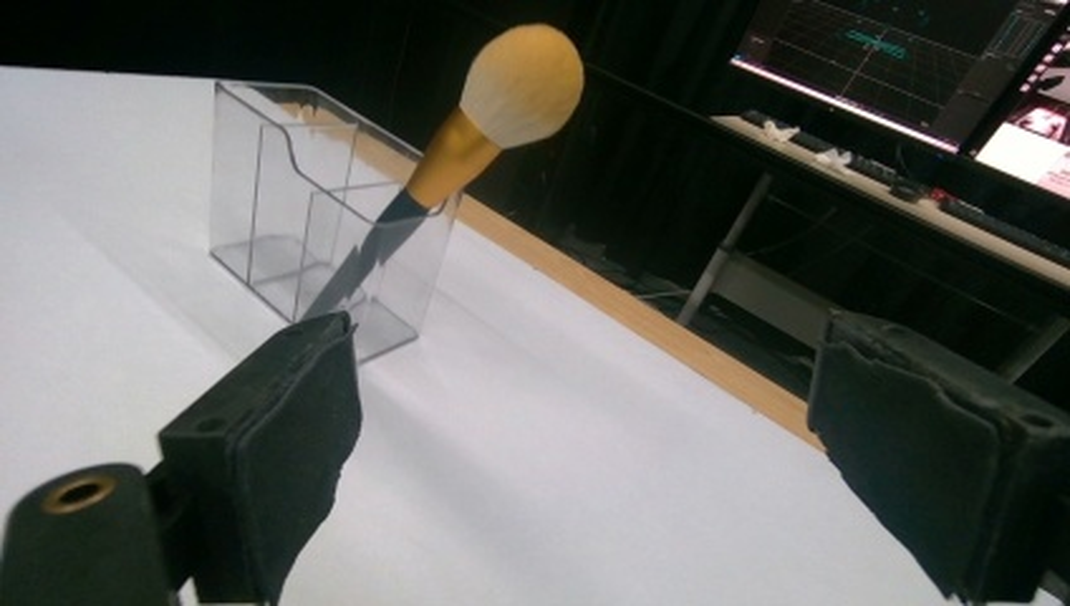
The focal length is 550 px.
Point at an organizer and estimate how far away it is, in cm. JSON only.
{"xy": [296, 236], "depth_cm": 27.4}
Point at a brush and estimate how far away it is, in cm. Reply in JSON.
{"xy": [521, 92], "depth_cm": 23.0}
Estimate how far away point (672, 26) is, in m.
1.883
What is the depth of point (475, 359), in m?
0.334
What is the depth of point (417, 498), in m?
0.239
